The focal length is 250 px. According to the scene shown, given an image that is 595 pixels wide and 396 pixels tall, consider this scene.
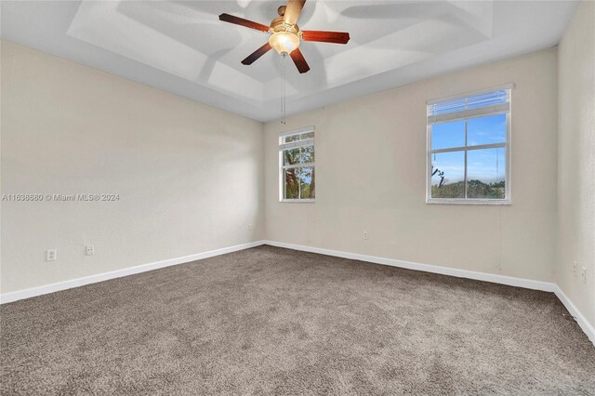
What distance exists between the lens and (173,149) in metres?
4.12

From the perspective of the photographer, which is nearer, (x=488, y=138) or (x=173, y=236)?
(x=488, y=138)

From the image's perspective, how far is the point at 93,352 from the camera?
70.7 inches

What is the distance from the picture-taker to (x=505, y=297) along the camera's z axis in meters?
2.70

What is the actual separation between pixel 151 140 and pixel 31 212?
5.38 feet

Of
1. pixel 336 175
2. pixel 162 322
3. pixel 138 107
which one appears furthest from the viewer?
pixel 336 175

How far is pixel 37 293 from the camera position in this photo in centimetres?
284

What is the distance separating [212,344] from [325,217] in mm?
3180

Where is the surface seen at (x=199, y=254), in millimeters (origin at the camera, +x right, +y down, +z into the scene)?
(-1722, 987, 4438)

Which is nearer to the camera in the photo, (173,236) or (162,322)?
(162,322)

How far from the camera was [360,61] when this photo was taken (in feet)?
11.5

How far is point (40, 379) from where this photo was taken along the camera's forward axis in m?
1.53

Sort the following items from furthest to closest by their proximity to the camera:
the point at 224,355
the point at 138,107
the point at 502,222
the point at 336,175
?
the point at 336,175 → the point at 138,107 → the point at 502,222 → the point at 224,355

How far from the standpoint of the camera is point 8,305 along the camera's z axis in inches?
102

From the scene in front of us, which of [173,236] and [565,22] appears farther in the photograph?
[173,236]

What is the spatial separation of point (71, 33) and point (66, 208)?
6.39ft

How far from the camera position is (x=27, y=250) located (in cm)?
280

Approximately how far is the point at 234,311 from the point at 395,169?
119 inches

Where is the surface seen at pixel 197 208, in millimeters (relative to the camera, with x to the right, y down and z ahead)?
(-1762, 189, 4457)

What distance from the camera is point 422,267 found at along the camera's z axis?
370 cm

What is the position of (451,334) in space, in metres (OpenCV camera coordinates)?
(1.23, 1.09, 2.03)

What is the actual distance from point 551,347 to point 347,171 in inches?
126

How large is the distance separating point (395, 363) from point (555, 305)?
2.07 metres
